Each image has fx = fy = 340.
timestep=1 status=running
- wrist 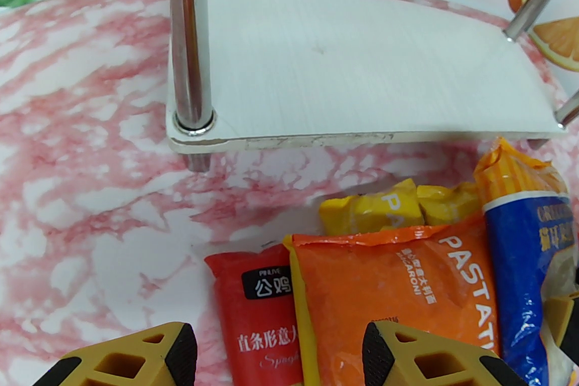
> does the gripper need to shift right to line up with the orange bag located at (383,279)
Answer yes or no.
Yes
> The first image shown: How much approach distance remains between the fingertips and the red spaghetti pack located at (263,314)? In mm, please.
84 mm
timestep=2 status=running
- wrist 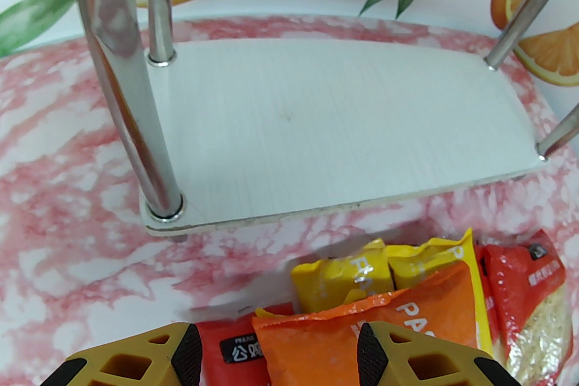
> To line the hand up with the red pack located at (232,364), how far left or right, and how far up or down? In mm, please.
26 mm to the left; 147 mm down
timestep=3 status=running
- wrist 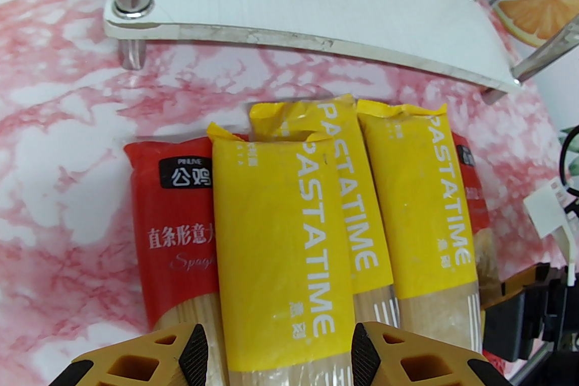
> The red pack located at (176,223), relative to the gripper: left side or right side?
Left
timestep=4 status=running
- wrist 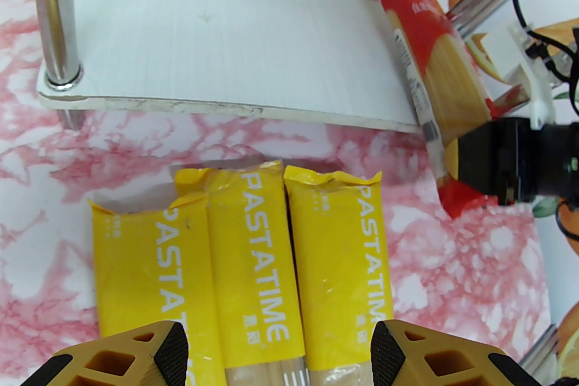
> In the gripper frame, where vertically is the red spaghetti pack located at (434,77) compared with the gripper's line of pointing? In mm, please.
26 mm up
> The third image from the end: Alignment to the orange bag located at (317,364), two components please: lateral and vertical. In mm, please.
33 mm to the right; 112 mm down
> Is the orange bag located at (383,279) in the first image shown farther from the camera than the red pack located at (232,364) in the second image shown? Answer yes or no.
No
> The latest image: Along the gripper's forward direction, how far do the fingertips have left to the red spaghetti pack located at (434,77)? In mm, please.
255 mm
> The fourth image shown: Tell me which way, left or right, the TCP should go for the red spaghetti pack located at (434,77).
Right
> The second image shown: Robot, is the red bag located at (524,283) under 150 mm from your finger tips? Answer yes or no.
No
